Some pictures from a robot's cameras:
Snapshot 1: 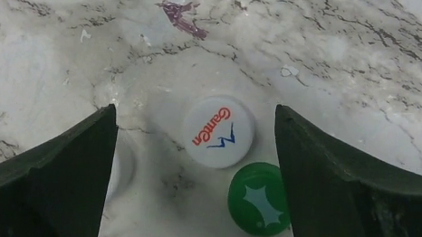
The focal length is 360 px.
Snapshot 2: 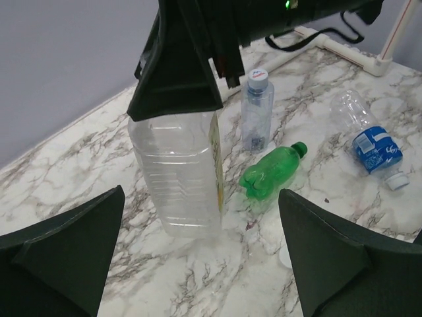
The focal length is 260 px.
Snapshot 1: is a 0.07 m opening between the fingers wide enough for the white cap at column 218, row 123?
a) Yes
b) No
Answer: a)
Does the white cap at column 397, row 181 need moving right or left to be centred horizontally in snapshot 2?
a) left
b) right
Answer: a)
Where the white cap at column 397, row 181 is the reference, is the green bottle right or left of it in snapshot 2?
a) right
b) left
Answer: b)
